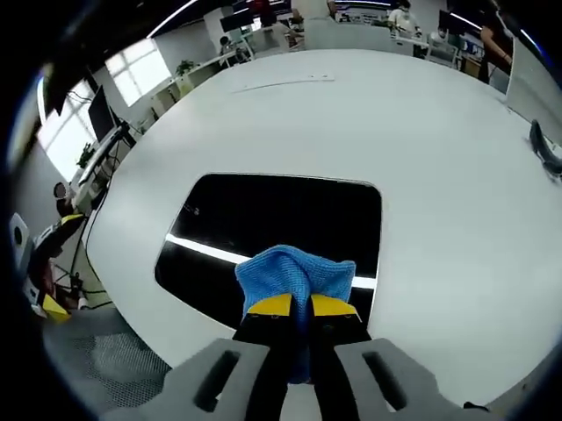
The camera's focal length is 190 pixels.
> What margin of depth does the spot at pixel column 188, row 82 have over the spot at pixel column 171, row 297? No need to be exact. Tell me briefly.
238 cm more distance.
> What margin of depth does the spot at pixel column 158, row 239 have over the blue cloth at column 294, row 270? No need to be exact. Tell me briefly.
9 cm more distance.
> What margin of depth does the spot at pixel column 255, row 156 have over the spot at pixel column 398, row 162? No need to be exact. Tell me briefly.
5 cm more distance.
> When you look at this photo, can you tell me which of the two, the spot at pixel column 385, row 96 or the spot at pixel column 255, row 310, is positioned farther away from the camera that took it? Tell me briefly.
The spot at pixel column 385, row 96, by depth.
> How far is the blue cloth at column 294, row 270 from the spot at pixel column 255, row 310? No need to be exact. Answer in a sentence.
I get 3 cm.
> If you measured straight from the spot at pixel column 255, row 156 to the spot at pixel column 188, row 82 with a ruler, what would you get? No need to be exact. Tell me briefly.
Just about 394 cm.
